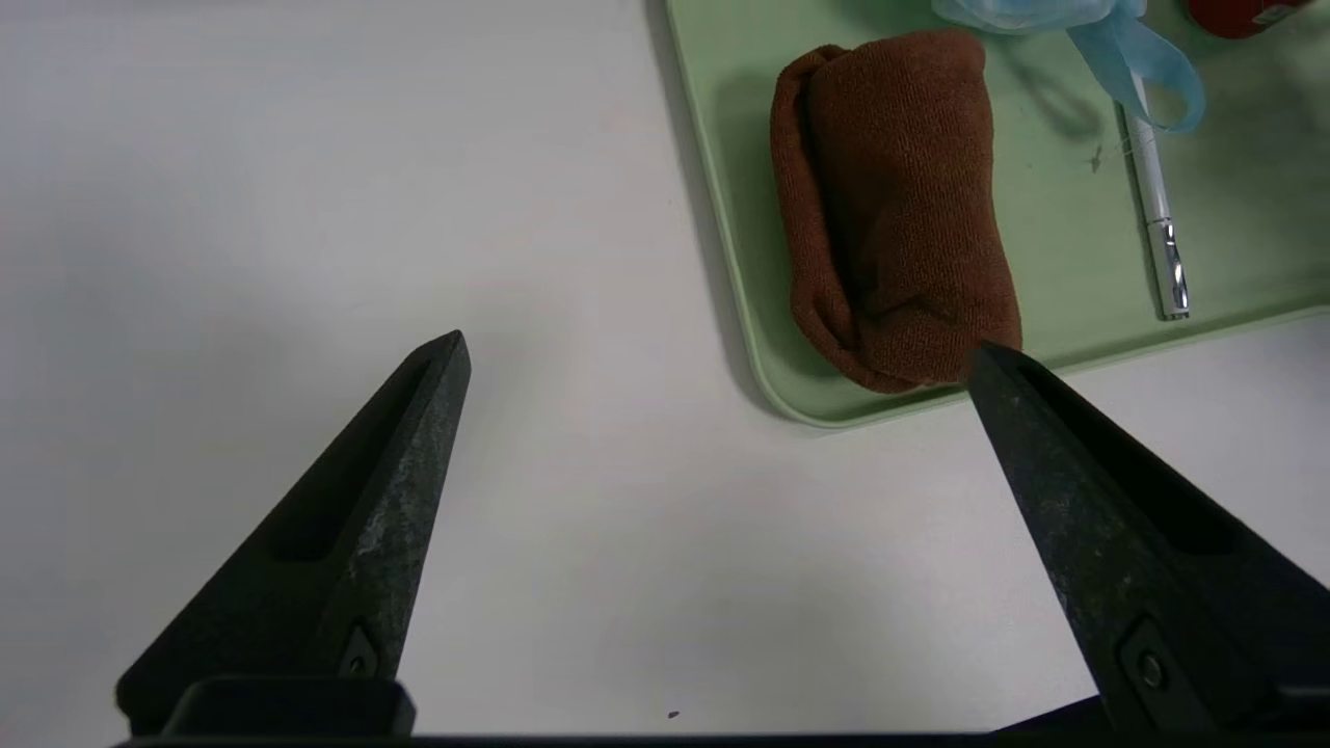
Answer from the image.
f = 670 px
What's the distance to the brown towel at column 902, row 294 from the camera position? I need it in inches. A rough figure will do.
9
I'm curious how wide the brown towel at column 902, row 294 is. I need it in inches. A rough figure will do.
3
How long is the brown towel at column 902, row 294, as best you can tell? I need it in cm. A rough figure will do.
12
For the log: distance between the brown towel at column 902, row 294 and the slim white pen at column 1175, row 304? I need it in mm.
166
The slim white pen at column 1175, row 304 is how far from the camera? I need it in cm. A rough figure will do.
30
